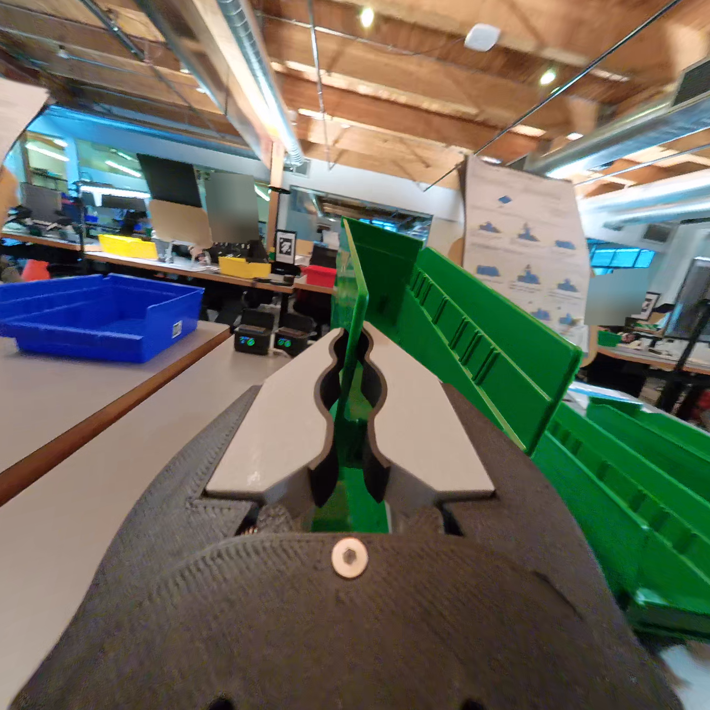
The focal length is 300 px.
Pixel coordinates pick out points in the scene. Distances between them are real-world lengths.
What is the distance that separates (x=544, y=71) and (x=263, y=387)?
533.9 cm

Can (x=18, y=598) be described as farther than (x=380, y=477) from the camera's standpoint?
Yes

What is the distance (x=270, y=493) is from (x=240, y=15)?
380.4 cm

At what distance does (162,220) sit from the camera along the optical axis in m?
1.755

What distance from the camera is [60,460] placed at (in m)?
0.319

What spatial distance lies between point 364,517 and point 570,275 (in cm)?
66.0

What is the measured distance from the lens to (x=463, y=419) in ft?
0.270

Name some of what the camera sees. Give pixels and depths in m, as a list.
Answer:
- grey counter [77,499]: 0.264 m
- long green plastic bin [472,345]: 0.201 m

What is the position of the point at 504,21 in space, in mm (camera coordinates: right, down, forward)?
(1313, -2922, 2608)

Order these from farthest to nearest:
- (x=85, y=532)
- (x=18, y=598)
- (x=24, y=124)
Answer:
(x=24, y=124) → (x=85, y=532) → (x=18, y=598)

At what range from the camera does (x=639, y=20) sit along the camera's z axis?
264.9 centimetres

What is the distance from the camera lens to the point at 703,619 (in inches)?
8.70

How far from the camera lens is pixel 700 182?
4350 millimetres

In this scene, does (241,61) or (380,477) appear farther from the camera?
(241,61)

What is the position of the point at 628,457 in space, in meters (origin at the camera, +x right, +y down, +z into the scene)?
(0.305, 0.114, 0.332)

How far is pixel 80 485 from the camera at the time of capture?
27.6cm

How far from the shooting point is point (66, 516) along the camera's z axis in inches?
9.73

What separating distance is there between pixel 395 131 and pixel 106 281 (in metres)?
5.659
